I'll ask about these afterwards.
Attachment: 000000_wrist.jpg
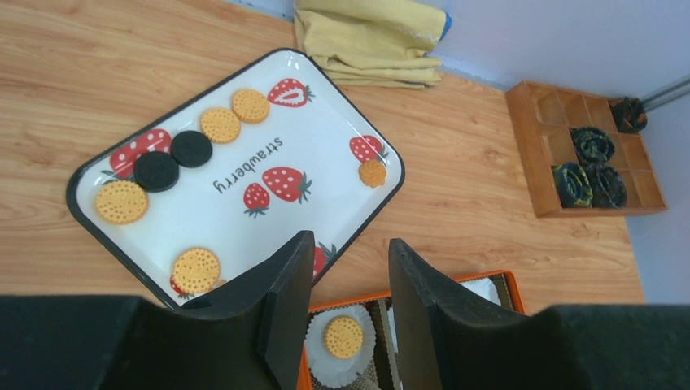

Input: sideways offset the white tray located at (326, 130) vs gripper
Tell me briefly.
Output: Should be 4.2 cm left.
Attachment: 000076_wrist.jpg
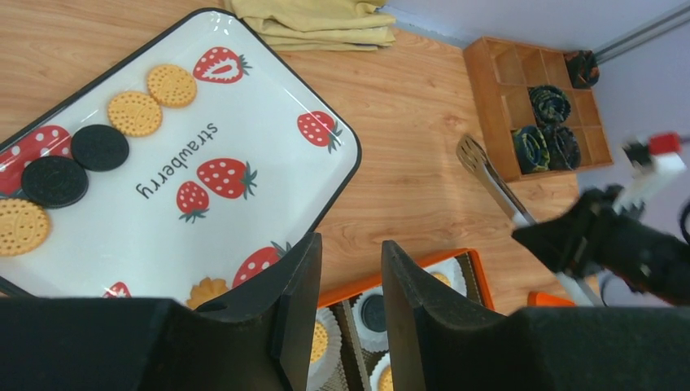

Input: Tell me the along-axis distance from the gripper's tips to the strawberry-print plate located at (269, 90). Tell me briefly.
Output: Estimated 30.2 cm.
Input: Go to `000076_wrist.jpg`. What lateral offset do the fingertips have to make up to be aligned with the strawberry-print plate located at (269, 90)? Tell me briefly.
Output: For the strawberry-print plate located at (269, 90): 10.7 cm left.
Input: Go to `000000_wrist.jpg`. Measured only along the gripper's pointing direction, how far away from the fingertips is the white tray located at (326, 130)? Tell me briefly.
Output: Approx. 31.8 cm.
